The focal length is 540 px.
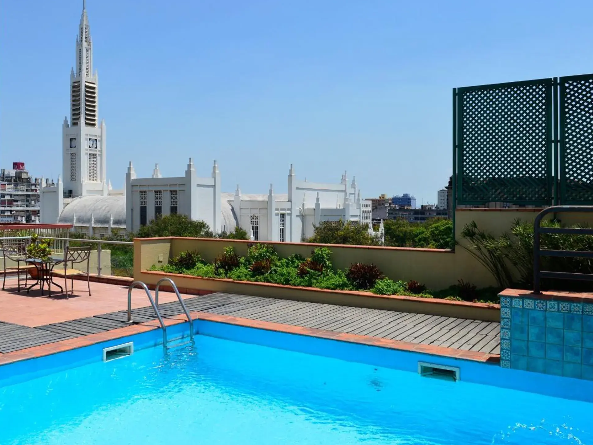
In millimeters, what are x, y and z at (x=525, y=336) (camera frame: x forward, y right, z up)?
(5212, 2147, -1065)

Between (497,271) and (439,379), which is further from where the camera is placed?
(497,271)

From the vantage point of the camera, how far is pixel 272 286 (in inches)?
349

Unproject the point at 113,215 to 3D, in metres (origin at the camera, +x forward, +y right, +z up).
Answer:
(69.39, -23.54, 0.94)

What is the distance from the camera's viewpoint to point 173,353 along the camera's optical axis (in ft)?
21.1

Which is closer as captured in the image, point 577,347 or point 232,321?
point 577,347

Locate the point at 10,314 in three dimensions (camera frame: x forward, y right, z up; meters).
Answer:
(7.39, -3.93, -1.26)

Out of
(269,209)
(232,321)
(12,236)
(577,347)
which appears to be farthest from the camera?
(269,209)

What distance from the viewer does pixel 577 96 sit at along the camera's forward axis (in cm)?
737

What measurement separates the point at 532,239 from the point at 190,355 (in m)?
4.45

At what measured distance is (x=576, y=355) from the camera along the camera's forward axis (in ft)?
16.5

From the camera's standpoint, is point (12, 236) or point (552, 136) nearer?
point (552, 136)

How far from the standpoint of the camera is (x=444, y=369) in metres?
5.49

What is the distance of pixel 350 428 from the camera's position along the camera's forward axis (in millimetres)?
4667

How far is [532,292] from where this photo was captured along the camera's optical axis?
208 inches

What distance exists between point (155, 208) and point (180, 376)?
2416 inches

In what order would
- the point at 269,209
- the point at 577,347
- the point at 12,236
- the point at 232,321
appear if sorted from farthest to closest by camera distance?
the point at 269,209 → the point at 12,236 → the point at 232,321 → the point at 577,347

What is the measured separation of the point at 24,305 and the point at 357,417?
18.5 feet

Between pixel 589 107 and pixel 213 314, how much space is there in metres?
5.73

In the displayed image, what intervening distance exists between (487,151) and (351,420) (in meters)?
4.82

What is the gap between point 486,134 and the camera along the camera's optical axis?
26.2ft

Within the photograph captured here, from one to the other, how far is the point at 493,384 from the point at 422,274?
316 centimetres

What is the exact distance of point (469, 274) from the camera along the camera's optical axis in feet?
26.2
